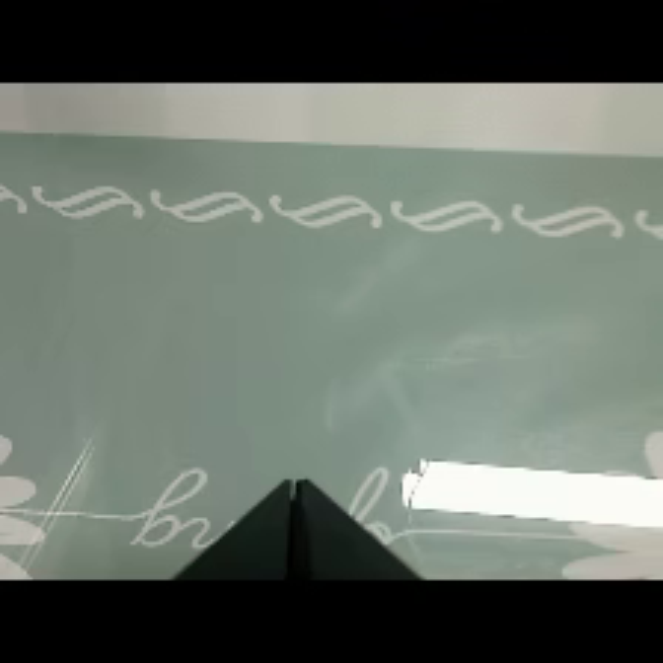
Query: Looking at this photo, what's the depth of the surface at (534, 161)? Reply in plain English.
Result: Close to 8.1 inches.
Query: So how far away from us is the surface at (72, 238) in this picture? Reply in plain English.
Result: It's 8.7 inches away.
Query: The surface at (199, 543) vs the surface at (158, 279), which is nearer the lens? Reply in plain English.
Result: The surface at (158, 279) sits closer.
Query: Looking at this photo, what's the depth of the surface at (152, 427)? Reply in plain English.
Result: About 10.0 inches.
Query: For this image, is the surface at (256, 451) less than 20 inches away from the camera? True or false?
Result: true
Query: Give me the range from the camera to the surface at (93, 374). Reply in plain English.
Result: The camera is 9.6 inches from the surface at (93, 374).
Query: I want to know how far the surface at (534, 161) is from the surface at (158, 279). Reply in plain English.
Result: Best guess: 4.9 inches.
